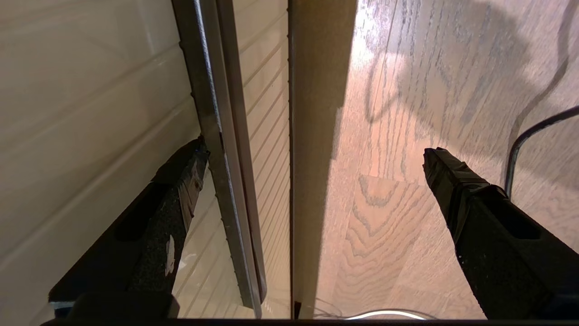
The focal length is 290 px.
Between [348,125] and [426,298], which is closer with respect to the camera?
[348,125]

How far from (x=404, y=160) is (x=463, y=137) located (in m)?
0.083

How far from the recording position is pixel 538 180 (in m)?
0.412

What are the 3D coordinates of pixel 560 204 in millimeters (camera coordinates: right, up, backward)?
(391, -57, -427)

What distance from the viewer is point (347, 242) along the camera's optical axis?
2.013 ft

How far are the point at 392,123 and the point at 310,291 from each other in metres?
0.565

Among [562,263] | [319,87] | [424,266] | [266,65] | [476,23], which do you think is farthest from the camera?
[424,266]

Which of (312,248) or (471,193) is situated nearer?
(471,193)

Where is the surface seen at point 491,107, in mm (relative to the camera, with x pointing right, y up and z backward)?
(247, 70, -363)

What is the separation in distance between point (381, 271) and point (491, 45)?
1.620 ft

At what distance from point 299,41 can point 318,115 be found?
0.108 meters

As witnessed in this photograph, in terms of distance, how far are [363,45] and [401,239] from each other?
0.375 m

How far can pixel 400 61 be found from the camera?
1.148 feet

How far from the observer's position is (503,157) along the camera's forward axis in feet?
1.315

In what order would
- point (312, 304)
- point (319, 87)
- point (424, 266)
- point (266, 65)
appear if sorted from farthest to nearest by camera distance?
point (312, 304) > point (424, 266) > point (319, 87) > point (266, 65)

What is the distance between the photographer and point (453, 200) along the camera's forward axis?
116mm

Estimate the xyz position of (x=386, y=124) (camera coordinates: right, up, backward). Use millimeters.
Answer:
(133, 57, -414)

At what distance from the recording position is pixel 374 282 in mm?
686

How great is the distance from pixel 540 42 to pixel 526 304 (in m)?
0.345

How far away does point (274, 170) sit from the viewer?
291mm

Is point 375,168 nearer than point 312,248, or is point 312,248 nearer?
point 375,168

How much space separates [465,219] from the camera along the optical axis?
0.350 feet

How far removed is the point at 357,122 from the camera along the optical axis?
0.423 meters
